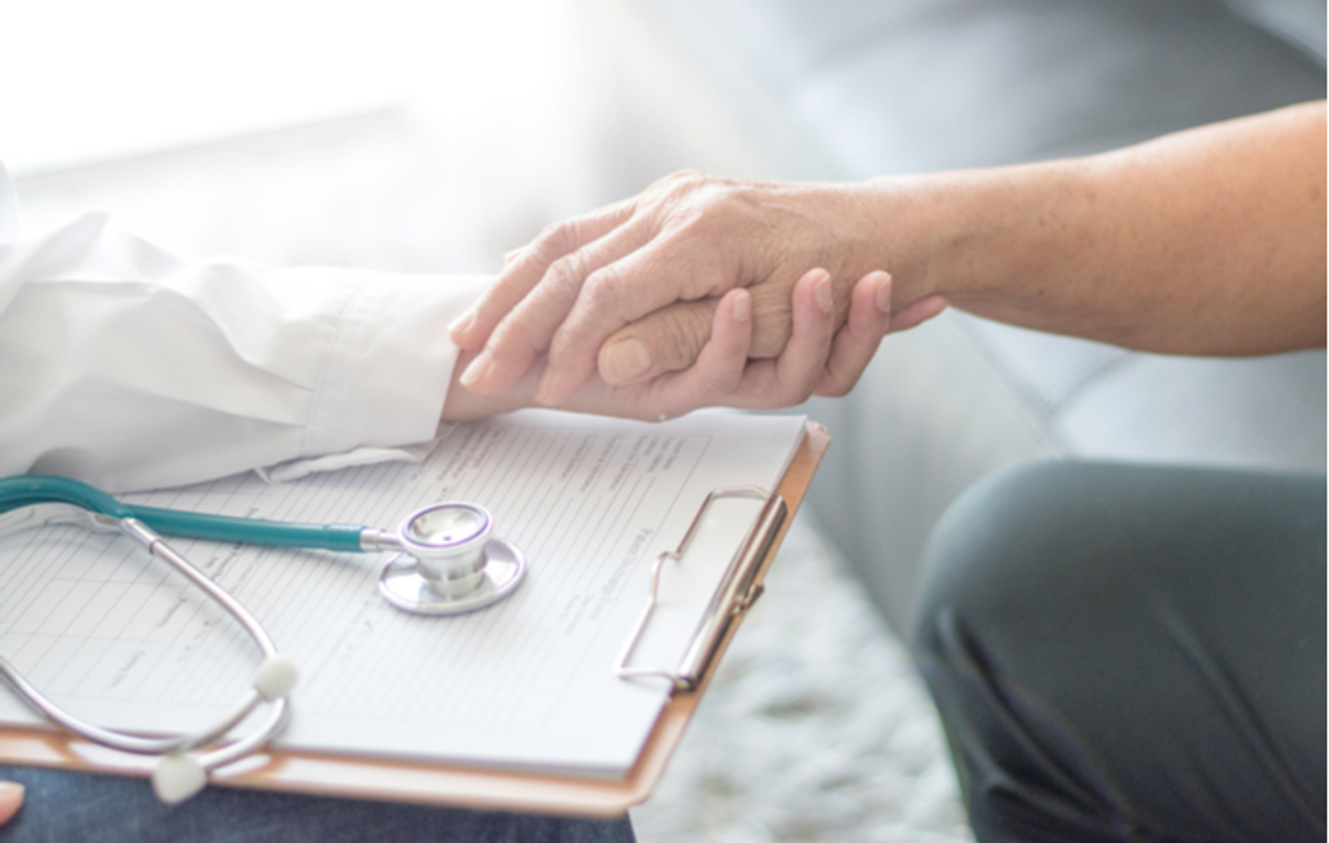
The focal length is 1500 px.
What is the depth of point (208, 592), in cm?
57.0
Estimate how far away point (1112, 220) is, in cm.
77.7
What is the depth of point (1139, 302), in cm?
79.4
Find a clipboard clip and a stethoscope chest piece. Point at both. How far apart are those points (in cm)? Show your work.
Clipboard clip: at (723, 596), depth ≈ 55.7 cm
Stethoscope chest piece: at (450, 562), depth ≈ 56.1 cm
Offset across the image ≈ 10.3 cm
Depth offset = 56.1 - 55.7 = 0.4 cm
Straight-line distance = sqrt(offset across the image^2 + depth offset^2) = sqrt(10.3^2 + 0.4^2) = 10.3 cm
